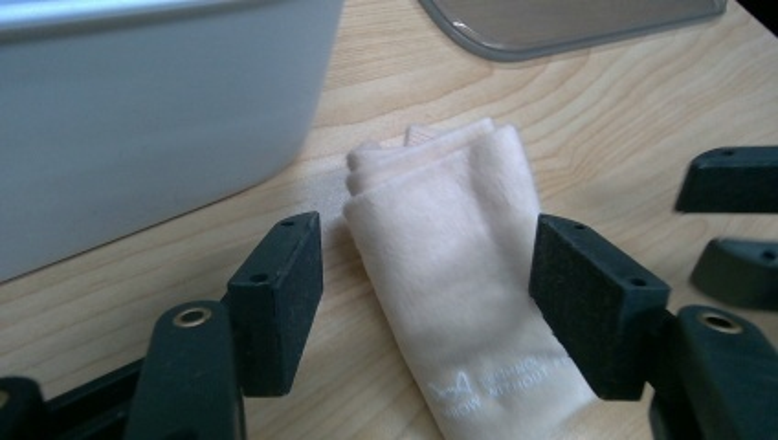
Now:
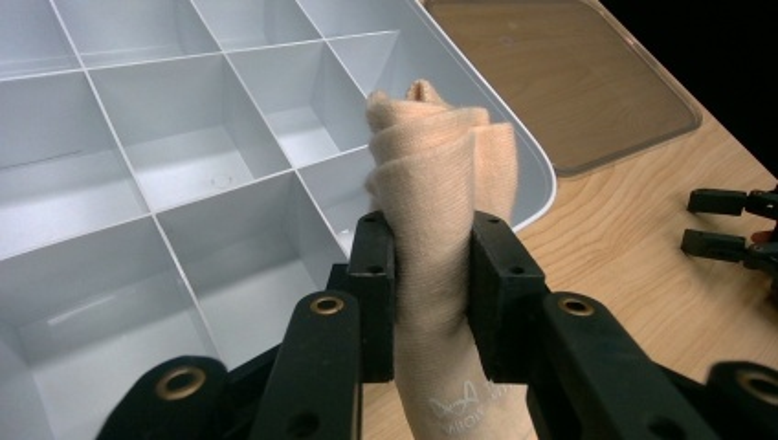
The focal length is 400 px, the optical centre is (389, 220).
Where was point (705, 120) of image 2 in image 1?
[730, 8]
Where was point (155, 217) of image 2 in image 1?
out of view
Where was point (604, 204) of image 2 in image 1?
[567, 104]
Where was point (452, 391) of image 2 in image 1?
moved
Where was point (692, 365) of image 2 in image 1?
hidden
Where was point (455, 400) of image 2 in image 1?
moved
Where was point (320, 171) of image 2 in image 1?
out of view
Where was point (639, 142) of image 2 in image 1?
[631, 26]
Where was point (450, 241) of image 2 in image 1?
moved
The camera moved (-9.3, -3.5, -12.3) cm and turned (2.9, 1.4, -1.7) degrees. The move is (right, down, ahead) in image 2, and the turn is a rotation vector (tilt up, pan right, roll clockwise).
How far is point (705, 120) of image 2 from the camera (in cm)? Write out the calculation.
Same point in image 1: (730, 8)
Lens distortion: small
With the camera's turn undone = (730, 8) rotated by (-2.9, -1.4, 1.7) degrees = (711, 47)
Shift in y = 47 - 120 = -73 px
Pixels from centre = 47 - 220 = -173 px
Depth = (focal length · move down - pixels from centre · move ahead) / shift = (400 · (-3.5) - (-173) · (-12.3)) / (-73) = (-1400 - 2127.9) / (-73) = -3527.9 / (-73) = 48.3 cm
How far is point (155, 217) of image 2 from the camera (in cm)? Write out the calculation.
Same point in image 1: out of view, so can't triangulate
Depth ≈ 15.3 cm
